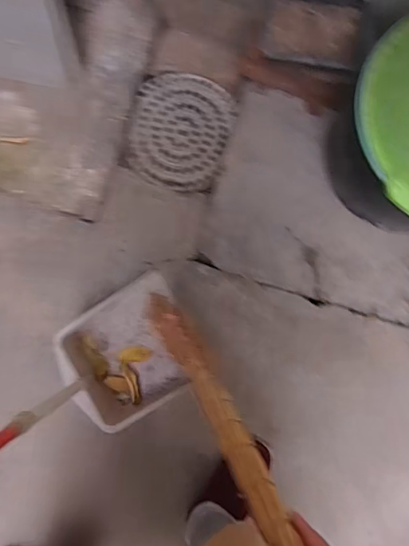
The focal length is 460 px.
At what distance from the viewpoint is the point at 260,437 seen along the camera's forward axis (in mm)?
985

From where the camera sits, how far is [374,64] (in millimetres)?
705

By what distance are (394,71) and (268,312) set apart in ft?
1.75

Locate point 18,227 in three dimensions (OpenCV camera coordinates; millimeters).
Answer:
(-408, -100, 1000)

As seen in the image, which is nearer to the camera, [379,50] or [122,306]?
[379,50]

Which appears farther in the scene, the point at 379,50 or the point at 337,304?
the point at 337,304

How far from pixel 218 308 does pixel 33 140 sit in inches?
21.23

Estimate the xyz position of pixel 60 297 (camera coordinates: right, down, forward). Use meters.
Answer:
(-0.324, 0.055, 1.036)

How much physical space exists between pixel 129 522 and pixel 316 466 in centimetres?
40.7

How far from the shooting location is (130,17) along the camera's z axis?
974 millimetres

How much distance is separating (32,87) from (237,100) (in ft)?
1.51

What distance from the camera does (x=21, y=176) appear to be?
0.98 metres

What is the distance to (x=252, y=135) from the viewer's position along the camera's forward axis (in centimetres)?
102.8

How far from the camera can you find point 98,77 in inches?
38.81

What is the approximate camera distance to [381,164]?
721 mm

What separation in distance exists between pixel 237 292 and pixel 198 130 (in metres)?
0.38

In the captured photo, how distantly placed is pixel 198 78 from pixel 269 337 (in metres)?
0.61

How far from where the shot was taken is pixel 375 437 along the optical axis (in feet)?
3.37

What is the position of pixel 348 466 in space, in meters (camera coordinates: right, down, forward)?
(0.301, 0.405, 1.019)

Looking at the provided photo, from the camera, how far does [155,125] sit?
1044 mm

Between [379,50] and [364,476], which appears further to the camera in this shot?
[364,476]
